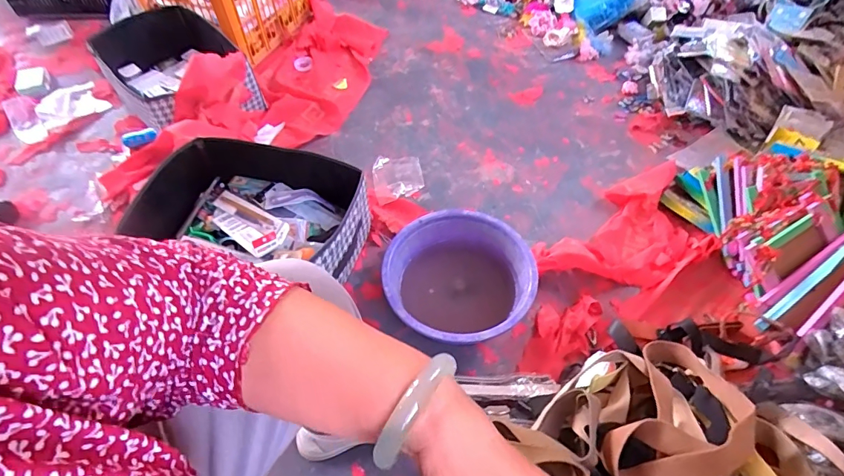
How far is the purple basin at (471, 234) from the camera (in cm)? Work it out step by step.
Edge pixels: (380, 276), (538, 276)
True span ≈ 32.2 cm
Span in pixels = 538 - 380 = 158 px
Focal length ≈ 440 px
Depth = focal length · true span / span in pixels = 440 · 32.2 / 158 = 89.7 cm
